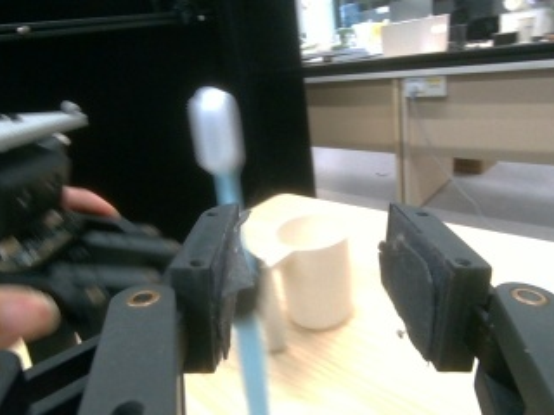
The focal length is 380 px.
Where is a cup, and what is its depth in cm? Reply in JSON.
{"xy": [314, 272], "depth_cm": 33.1}
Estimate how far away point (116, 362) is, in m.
0.053
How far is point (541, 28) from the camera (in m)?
1.416
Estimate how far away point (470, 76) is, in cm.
134.0
